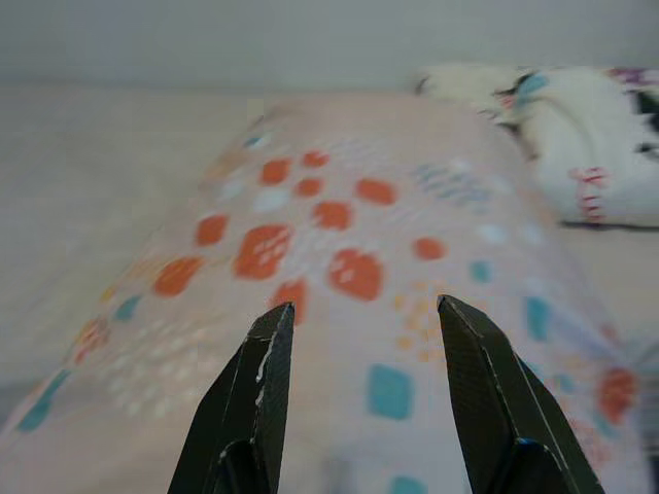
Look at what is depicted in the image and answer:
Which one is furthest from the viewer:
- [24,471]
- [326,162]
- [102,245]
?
[102,245]

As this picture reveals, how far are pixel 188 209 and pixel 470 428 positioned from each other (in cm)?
29.6

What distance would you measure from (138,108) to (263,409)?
3.091ft

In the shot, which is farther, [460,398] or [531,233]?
[531,233]

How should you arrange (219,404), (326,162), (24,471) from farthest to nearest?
(326,162) → (24,471) → (219,404)

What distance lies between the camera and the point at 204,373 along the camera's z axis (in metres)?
0.225

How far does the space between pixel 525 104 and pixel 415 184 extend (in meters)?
0.503

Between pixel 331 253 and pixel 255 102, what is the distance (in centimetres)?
75.8

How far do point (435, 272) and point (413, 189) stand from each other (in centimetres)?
7.8

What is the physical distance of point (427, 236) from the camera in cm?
28.3

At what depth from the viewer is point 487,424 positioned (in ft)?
0.252

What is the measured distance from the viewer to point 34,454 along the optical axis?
21.2 cm

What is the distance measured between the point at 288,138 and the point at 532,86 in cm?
54.3

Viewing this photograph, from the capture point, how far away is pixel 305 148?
0.364m

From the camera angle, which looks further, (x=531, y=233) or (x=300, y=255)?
(x=531, y=233)

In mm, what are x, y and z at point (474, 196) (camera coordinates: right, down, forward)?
(107, -38, 323)

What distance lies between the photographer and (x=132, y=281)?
28.3cm

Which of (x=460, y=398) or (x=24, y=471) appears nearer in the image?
(x=460, y=398)

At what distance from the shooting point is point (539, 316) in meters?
0.263

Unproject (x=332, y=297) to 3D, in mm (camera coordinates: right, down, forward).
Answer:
(-1, 31, 248)

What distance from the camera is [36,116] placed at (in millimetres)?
829

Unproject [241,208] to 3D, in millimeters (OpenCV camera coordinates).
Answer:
(-69, -28, 310)

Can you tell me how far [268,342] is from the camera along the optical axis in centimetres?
8.9
